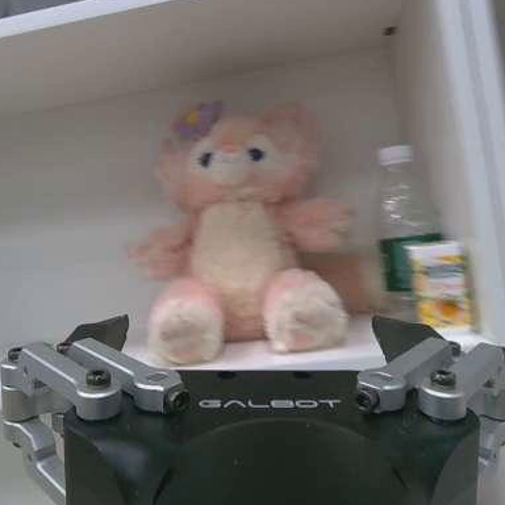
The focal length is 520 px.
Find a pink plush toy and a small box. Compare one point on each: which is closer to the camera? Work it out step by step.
Pink plush toy: at (240, 286), depth ≈ 52.6 cm
Small box: at (438, 263), depth ≈ 44.5 cm
Compare the depths: 44.5 < 52.6
Closer: small box
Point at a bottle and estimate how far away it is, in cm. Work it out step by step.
Location: (407, 213)
Edges: (379, 232), (439, 232)
Size in pixels = 439 - 379 = 60 px
Actual size ≈ 5.8 cm
Depth = focal length * actual size / size in pixels = 520 * 5.8 / 60 = 50.3 cm
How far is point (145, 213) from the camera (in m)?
0.701
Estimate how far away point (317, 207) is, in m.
0.556
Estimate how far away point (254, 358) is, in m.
0.464
